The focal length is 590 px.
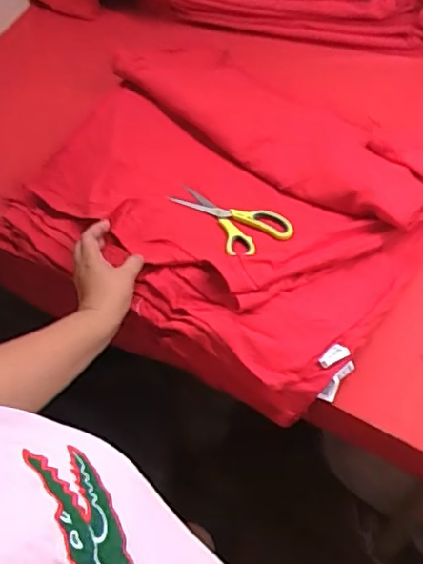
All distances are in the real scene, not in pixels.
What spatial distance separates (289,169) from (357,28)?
34.7 centimetres

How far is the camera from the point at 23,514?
0.273 m

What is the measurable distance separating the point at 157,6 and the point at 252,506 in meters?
1.190

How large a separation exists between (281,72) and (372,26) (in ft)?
0.561

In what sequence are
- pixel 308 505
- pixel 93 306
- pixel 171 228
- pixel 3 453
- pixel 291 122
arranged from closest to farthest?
pixel 3 453 < pixel 93 306 < pixel 171 228 < pixel 291 122 < pixel 308 505

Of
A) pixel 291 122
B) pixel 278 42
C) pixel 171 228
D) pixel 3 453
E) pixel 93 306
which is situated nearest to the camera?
pixel 3 453

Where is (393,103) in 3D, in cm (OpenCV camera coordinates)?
(29.1, -28.4, 94.3)

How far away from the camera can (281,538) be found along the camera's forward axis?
1462 millimetres

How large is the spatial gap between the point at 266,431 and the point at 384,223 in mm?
916

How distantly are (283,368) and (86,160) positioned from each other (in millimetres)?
459

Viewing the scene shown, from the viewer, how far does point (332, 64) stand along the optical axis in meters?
1.040

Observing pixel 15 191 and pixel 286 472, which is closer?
pixel 15 191

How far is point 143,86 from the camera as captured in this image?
0.962 m

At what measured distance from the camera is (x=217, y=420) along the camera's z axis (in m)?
1.600

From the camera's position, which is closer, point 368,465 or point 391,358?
point 391,358

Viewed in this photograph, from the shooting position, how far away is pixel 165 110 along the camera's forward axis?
96.0 centimetres

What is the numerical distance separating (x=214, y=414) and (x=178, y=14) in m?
1.000

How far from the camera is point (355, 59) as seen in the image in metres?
1.039

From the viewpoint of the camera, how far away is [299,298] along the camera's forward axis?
0.737m

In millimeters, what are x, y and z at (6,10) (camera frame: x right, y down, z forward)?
(-409, -539, 1179)

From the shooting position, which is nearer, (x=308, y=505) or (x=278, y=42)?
(x=278, y=42)

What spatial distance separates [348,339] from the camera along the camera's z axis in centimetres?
71.4

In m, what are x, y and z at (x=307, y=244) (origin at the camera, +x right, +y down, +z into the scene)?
(0.124, -0.049, 0.763)
